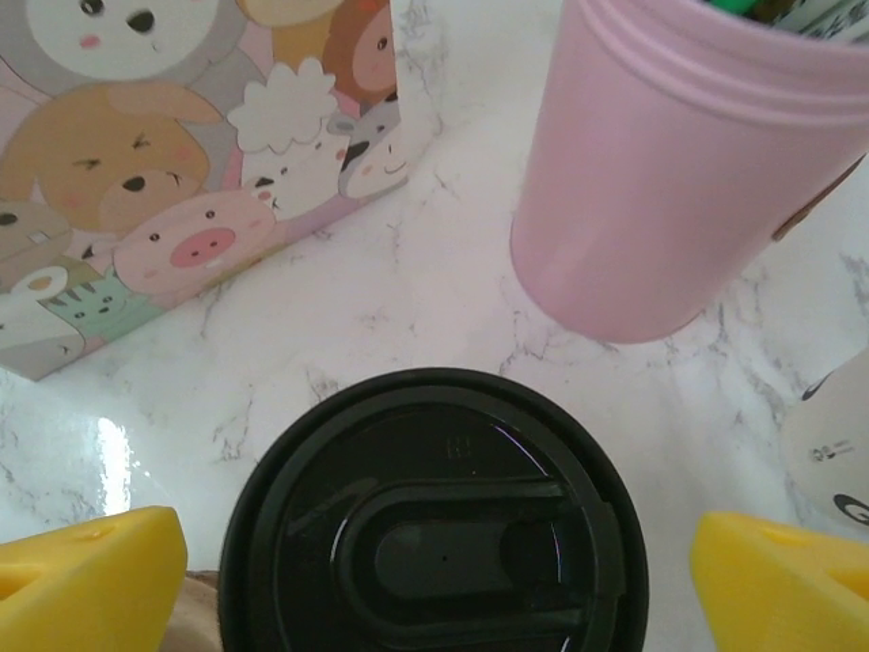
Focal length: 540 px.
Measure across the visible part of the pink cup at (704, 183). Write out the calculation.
Real size ≈ 9.5 cm
Edge pixels: (532, 143), (805, 207)
Size in pixels = √((805 - 532)² + (207 - 143)²) = 280 px
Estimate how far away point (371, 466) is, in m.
0.112
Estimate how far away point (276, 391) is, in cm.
24.4
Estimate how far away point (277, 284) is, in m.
0.268
